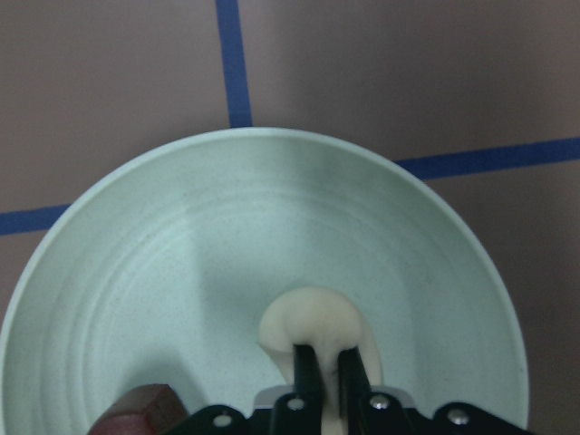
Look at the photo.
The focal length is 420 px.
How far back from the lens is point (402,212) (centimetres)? 16.4 centimetres
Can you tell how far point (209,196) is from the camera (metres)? 0.172 metres
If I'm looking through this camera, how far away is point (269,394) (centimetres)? 12.3 centimetres
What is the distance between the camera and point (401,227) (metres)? 0.167 metres
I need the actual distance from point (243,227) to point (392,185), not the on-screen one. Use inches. 2.5 inches
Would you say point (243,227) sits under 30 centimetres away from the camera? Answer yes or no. Yes
